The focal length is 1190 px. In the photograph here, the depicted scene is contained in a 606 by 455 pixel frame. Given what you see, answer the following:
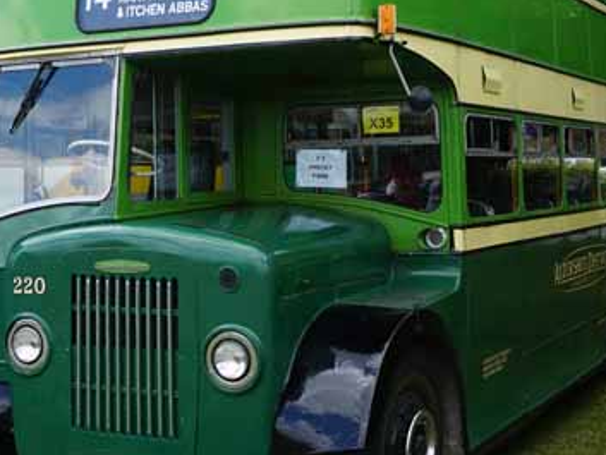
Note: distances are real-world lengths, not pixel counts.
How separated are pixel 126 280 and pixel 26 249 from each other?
1.91ft

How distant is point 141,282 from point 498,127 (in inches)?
111

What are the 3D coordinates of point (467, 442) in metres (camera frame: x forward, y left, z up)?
(6.73, -0.91, -1.19)

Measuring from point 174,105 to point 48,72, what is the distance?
2.29 ft

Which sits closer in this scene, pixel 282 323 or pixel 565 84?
pixel 282 323

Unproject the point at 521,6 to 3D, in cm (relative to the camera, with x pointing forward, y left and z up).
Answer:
(796, -146, 149)

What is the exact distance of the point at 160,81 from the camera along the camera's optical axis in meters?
6.38

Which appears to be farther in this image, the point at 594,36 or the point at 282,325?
the point at 594,36

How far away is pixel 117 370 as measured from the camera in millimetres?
5724

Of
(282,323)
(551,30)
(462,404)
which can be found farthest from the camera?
(551,30)

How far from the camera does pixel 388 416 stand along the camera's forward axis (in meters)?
5.85

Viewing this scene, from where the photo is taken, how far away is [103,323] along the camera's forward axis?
5.75 meters

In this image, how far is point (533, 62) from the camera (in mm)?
8218

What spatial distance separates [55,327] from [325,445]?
144 cm

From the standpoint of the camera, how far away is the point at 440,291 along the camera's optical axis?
259 inches

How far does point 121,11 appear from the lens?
6.13m

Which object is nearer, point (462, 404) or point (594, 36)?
point (462, 404)

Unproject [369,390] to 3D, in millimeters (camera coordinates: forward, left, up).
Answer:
(5512, -305, -742)

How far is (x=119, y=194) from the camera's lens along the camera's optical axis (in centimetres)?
607

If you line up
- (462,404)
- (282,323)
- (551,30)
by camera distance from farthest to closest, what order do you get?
1. (551,30)
2. (462,404)
3. (282,323)

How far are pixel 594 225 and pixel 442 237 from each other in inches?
136

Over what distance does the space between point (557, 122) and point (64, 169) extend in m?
4.06

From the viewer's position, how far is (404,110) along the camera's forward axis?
269 inches
